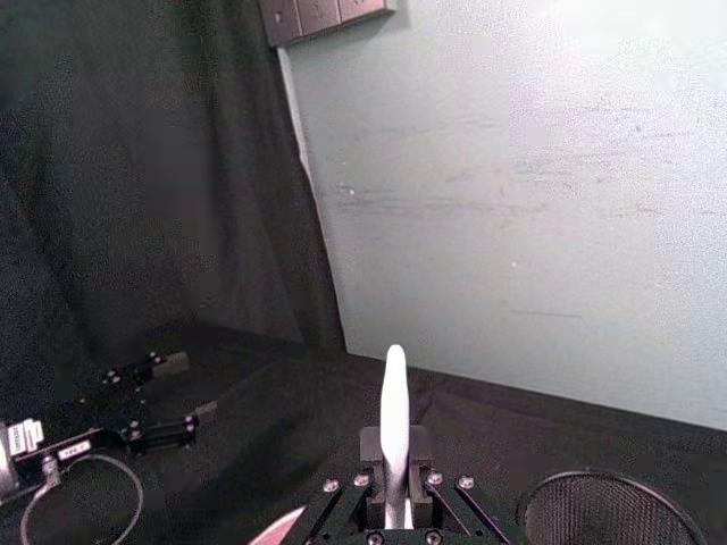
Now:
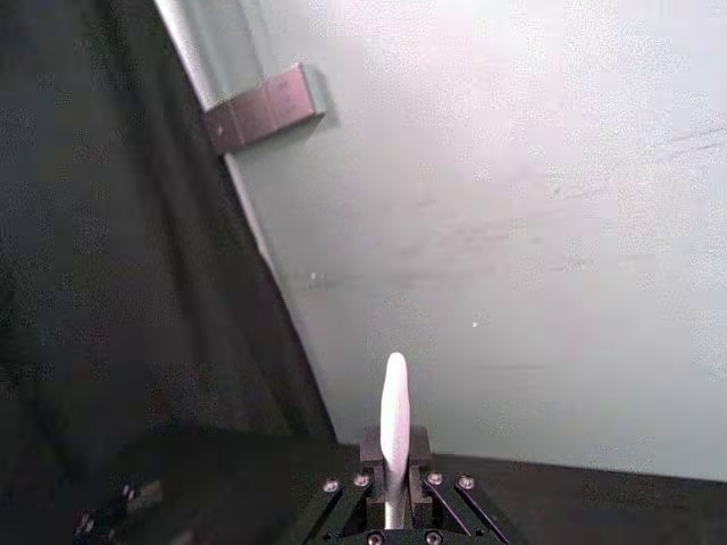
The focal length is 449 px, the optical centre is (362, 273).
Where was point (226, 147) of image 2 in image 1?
[282, 37]
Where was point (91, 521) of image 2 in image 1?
[117, 377]
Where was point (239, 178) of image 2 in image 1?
[289, 76]
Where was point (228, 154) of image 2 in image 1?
[282, 47]
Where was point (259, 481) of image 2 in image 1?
[277, 378]
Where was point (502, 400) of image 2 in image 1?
[526, 345]
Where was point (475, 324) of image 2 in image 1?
[514, 264]
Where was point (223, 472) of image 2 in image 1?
[241, 365]
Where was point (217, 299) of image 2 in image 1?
[250, 200]
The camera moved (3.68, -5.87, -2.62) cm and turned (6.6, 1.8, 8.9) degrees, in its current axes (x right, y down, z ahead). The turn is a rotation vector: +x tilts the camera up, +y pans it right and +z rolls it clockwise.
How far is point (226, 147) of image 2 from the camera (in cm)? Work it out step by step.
Match in image 1: (282, 37)
Lens distortion: small
Without the rotation = (282, 37) rotated by (-6.6, -1.8, -8.9) degrees = (242, 113)
Shift in y = 113 - 147 = -34 px
Pixels from centre = 113 - 273 = -160 px
Depth = (focal length * move down - pixels from centre * move ahead) / shift = (449 * (-5.87) - (-160) * (-2.62)) / (-34) = (-2635.63 - 419.2) / (-34) = -3054.83 / (-34) = 89.8 cm
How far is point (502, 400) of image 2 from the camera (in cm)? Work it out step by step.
Match in image 1: (526, 345)
Lens distortion: small
Without the rotation = (526, 345) rotated by (-6.6, -1.8, -8.9) degrees = (527, 372)
Shift in y = 372 - 400 = -28 px
Pixels from centre = 372 - 273 = 99 px
Depth = (focal length * move down - pixels from centre * move ahead) / shift = (449 * (-5.87) - 99 * (-2.62)) / (-28) = (-2635.63 - (-259.38)) / (-28) = -2376.25 / (-28) = 84.9 cm
